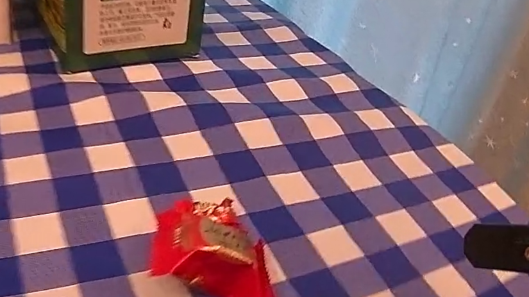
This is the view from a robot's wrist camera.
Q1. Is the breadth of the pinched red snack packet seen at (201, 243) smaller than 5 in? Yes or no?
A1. Yes

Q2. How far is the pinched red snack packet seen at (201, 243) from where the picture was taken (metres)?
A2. 0.249

